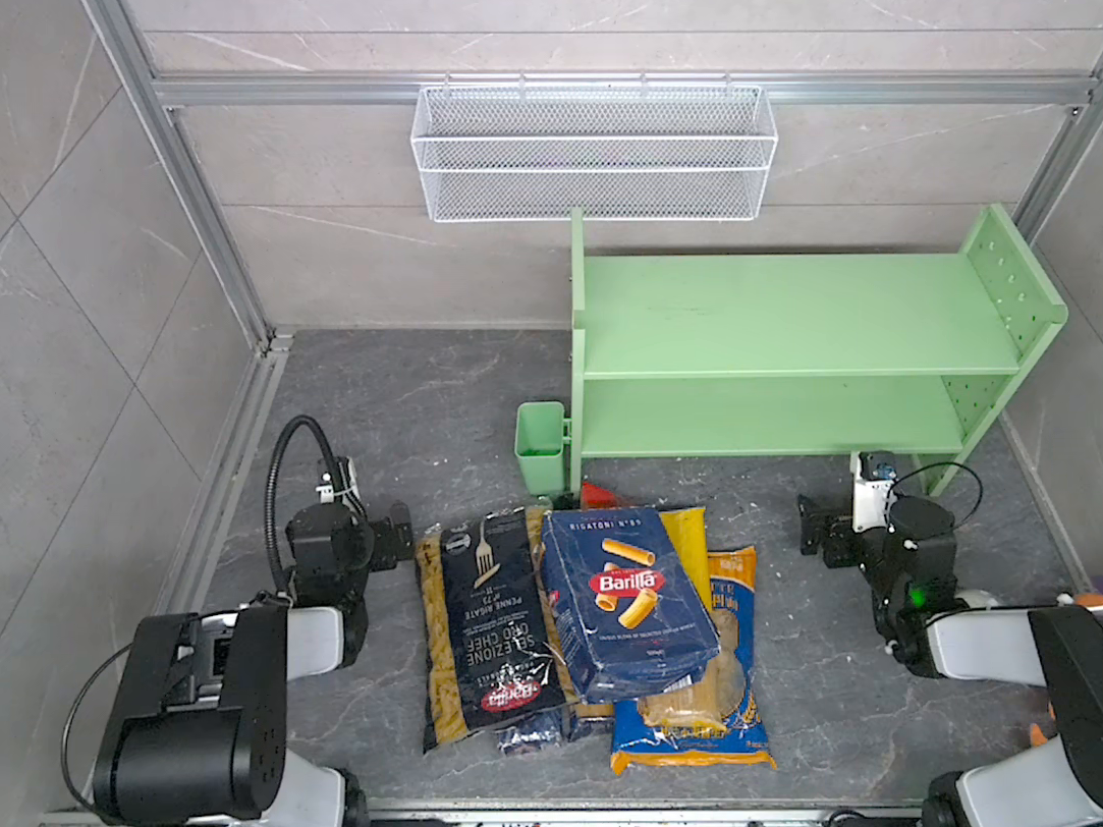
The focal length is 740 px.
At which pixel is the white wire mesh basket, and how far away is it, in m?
(719, 166), 0.896 m
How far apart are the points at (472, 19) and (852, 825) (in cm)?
98.6
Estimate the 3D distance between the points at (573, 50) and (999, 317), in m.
0.60
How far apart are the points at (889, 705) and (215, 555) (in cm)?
86.6
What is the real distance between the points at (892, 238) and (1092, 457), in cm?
40.6
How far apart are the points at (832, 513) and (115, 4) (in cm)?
100.4
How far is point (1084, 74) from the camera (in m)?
0.94
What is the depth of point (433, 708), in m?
0.81
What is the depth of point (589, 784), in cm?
79.8
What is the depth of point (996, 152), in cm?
101.9
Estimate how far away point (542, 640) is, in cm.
80.7
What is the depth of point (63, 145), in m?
0.81
